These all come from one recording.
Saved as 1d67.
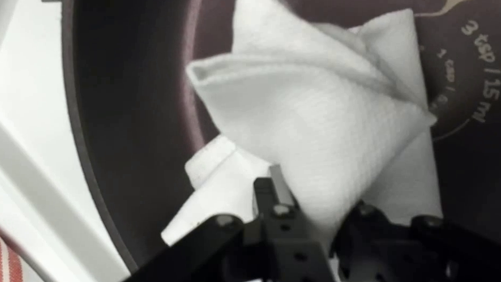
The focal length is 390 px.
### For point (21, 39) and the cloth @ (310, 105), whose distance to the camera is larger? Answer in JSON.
{"estimate": "point (21, 39)"}

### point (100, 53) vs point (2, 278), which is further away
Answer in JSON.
{"estimate": "point (2, 278)"}

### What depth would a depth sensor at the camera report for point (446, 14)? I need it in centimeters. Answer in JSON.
{"estimate_cm": 16.6}

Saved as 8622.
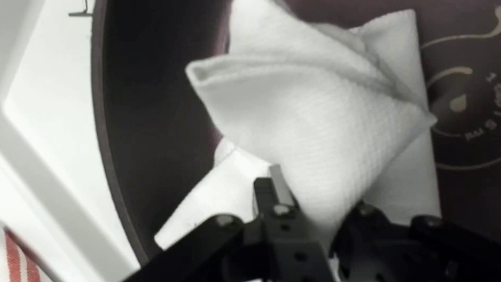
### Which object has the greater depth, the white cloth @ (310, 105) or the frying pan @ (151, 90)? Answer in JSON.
{"estimate": "frying pan"}

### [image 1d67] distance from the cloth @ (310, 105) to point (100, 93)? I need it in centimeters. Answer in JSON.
{"estimate_cm": 12.2}

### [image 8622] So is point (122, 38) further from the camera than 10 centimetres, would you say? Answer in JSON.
{"estimate": true}

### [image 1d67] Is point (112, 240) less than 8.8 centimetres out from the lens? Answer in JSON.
{"estimate": false}

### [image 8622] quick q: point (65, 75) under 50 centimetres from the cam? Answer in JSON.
{"estimate": true}

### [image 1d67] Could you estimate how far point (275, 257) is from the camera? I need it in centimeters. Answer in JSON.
{"estimate_cm": 9.7}

